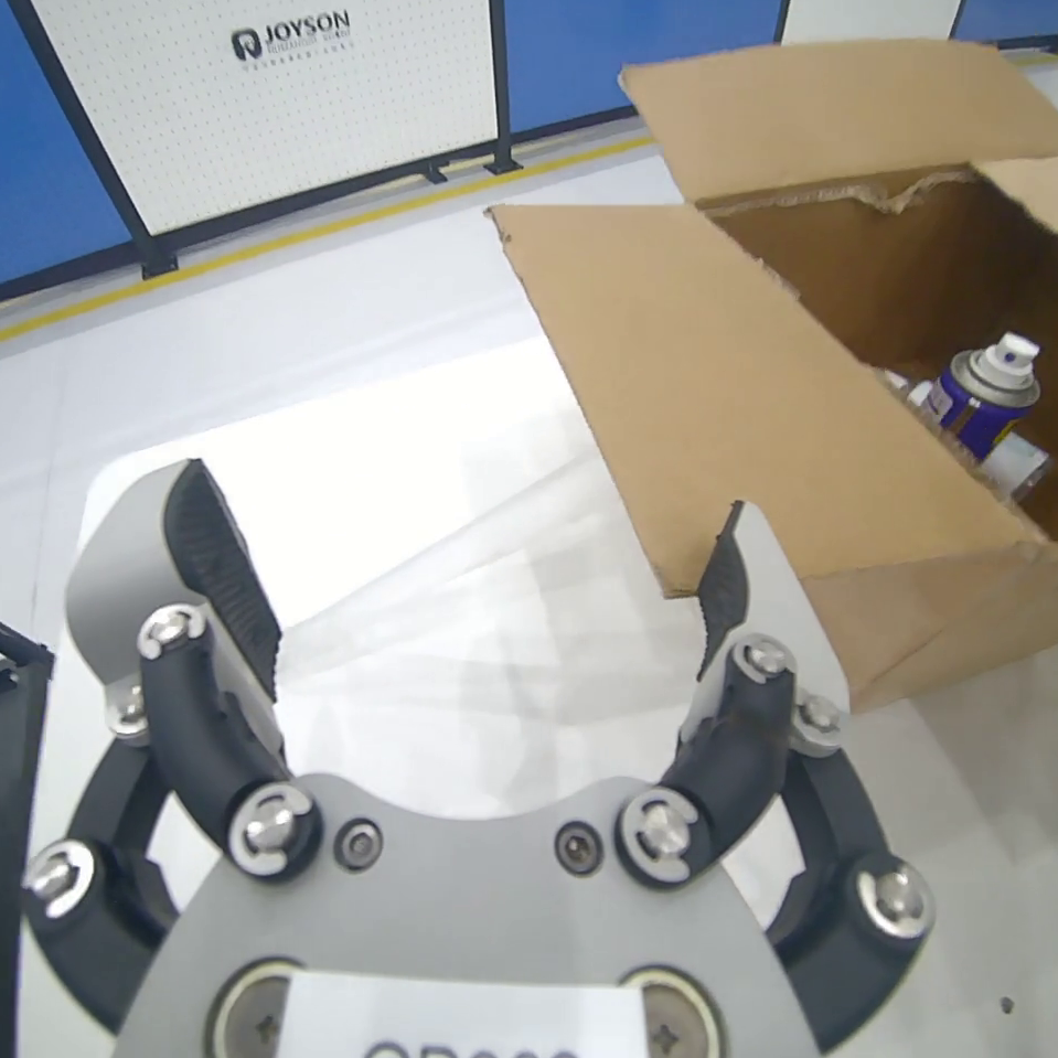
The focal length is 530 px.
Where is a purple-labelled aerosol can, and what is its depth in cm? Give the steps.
Position in the image: (979, 397)
Endpoints: (955, 355), (1022, 415)
Apparent size = sqrt((1022 - 955)^2 + (415 - 355)^2) = 90 px
Real size: about 4.6 cm
Depth = focal length * real size / apparent size = 530 * 4.6 / 90 = 27.1 cm
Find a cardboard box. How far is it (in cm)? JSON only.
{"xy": [890, 203], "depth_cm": 30.4}
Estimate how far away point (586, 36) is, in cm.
204.1
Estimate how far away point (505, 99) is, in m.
2.113
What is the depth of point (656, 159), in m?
2.114
